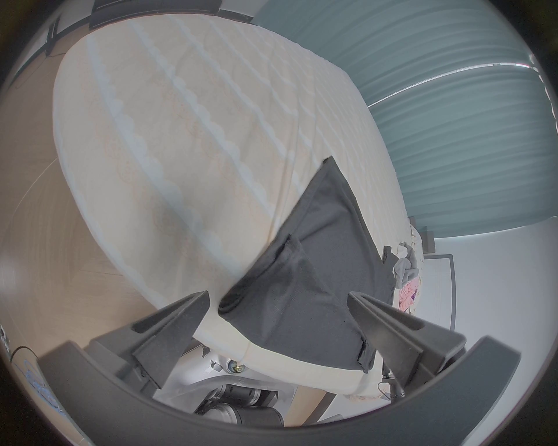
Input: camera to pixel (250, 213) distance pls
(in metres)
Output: ~0.164 m
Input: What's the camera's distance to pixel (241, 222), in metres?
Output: ~0.156 m
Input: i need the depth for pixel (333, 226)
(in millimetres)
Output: ~261 mm
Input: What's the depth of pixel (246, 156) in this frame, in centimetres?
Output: ~16.6 cm
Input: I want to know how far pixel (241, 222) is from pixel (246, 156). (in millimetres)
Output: ~78 mm
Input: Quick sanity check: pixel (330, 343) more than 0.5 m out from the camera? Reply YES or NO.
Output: NO
